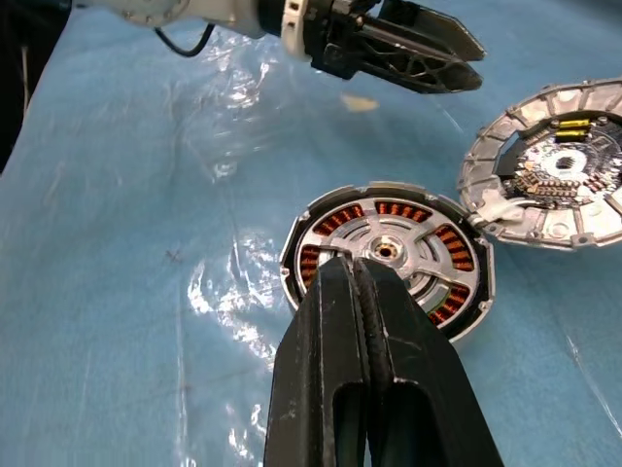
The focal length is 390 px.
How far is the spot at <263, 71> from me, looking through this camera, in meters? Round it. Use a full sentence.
The spot at <263, 71> sits 0.37 m from the camera.

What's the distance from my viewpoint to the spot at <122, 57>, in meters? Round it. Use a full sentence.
In this image, the depth of the spot at <122, 57> is roughly 0.42 m.

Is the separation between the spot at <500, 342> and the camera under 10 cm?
no

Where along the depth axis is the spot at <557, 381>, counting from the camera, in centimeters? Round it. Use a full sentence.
From where the picture was taken, the spot at <557, 381> is about 17 cm away.

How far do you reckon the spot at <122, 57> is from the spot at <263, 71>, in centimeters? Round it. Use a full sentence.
Measured point to point, the spot at <122, 57> and the spot at <263, 71> are 17 cm apart.

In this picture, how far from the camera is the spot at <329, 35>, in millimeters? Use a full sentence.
The spot at <329, 35> has a depth from the camera of 204 mm.

